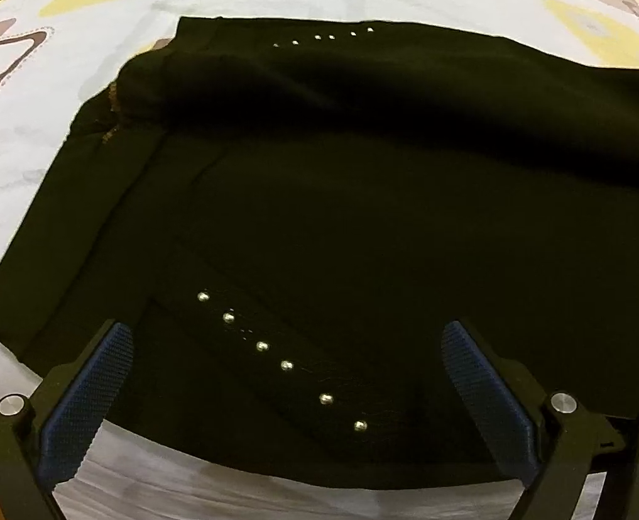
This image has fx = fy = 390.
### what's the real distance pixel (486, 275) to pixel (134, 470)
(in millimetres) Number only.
166

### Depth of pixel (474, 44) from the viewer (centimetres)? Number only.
25.3

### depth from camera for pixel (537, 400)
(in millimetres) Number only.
74

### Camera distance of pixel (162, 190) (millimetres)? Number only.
184

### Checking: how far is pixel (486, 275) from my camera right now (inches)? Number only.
6.2

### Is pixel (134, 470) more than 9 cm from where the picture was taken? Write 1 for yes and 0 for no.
1

